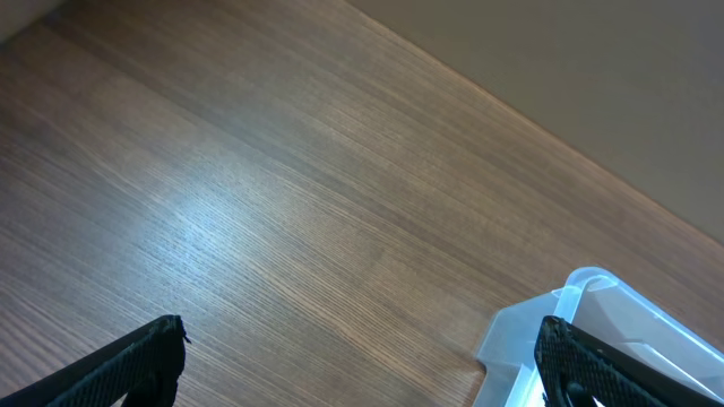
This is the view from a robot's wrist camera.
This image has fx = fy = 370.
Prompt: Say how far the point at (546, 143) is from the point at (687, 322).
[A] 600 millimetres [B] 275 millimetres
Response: B

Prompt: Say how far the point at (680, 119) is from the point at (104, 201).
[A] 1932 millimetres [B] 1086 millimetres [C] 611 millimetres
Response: C

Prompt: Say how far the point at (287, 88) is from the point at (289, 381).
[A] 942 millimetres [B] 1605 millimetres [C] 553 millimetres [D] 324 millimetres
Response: D

